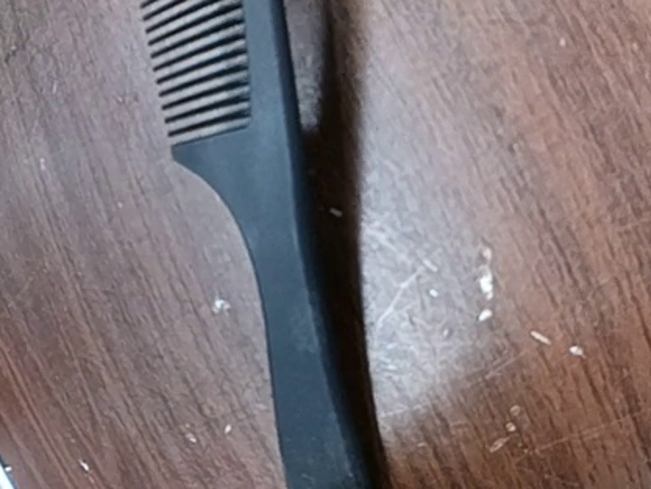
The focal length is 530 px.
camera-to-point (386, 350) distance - 8.5 cm.
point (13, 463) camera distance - 17.0 cm.
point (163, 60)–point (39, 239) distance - 6.4 cm.
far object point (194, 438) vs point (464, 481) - Point (194, 438).
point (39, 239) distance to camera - 12.5 cm.
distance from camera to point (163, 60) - 9.2 cm.
